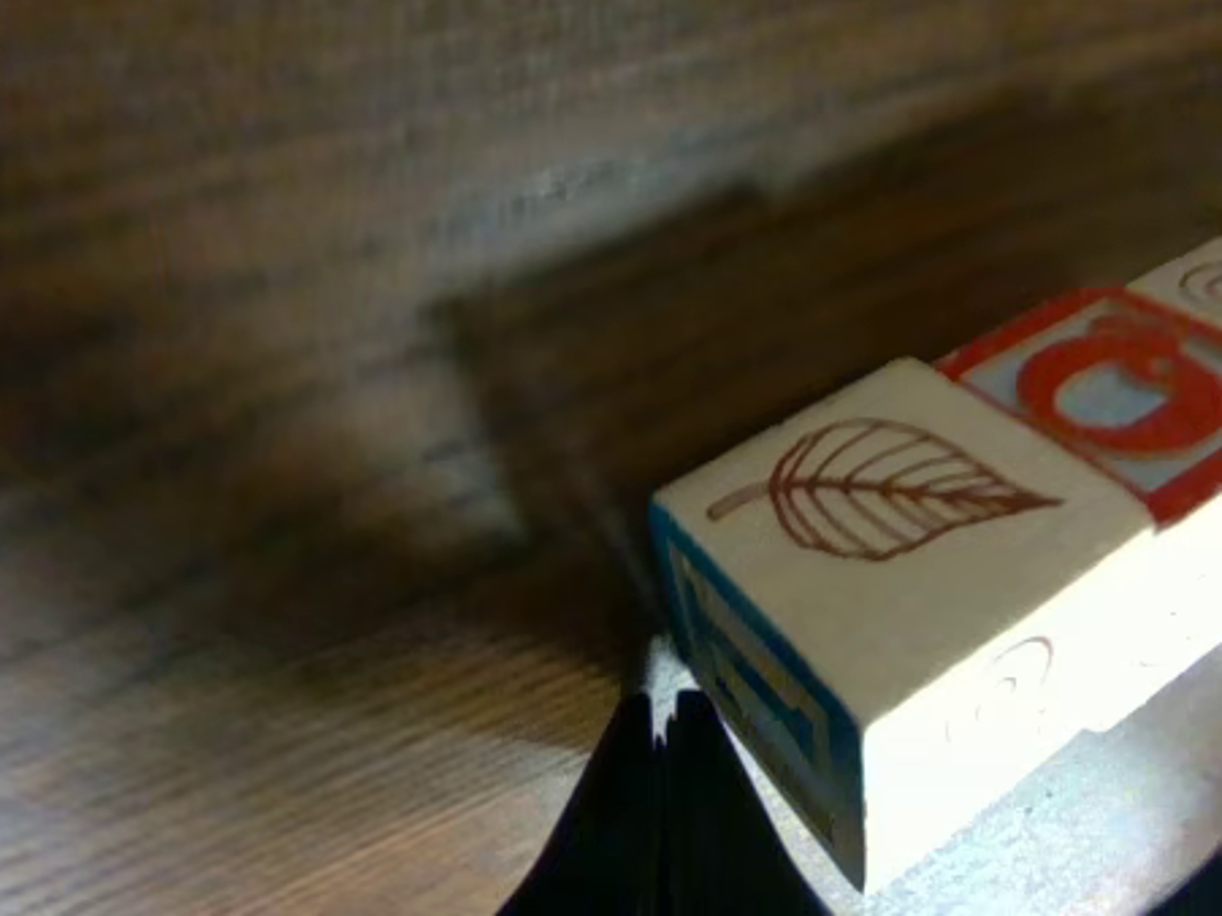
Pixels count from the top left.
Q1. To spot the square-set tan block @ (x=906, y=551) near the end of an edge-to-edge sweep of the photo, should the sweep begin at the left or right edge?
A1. left

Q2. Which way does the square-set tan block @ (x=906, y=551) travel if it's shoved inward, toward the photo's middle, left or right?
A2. left

